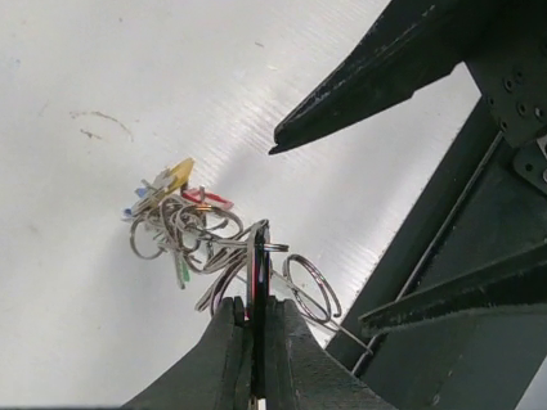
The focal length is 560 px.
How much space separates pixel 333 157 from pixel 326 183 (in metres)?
0.021

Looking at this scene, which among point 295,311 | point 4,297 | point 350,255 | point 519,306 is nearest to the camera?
point 295,311

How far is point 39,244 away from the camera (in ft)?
1.275

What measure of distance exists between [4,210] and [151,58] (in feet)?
0.488

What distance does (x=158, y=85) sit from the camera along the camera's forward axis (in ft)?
1.343

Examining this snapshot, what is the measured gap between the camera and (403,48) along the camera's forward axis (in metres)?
0.165

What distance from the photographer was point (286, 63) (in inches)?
16.80

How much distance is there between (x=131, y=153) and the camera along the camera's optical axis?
15.89 inches

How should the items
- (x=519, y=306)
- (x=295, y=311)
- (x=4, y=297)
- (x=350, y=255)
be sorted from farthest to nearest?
(x=350, y=255) → (x=4, y=297) → (x=519, y=306) → (x=295, y=311)

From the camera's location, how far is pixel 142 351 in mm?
398

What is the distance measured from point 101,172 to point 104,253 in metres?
0.058

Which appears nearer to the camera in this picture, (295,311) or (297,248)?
(295,311)

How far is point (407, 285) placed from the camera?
43.9 cm

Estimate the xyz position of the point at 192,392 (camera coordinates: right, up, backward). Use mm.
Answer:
(-12, -27, -80)

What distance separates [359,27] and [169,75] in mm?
150

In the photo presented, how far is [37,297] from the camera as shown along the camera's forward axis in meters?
0.387

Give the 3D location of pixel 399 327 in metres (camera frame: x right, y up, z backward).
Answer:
(0.039, -0.038, -0.171)

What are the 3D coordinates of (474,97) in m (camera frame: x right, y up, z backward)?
(0.161, 0.086, -0.453)

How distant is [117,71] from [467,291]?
32.2cm

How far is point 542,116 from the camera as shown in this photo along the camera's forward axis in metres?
0.182

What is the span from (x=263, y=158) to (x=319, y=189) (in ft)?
0.161

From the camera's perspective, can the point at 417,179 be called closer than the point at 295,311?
No

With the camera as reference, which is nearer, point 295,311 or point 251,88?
point 295,311
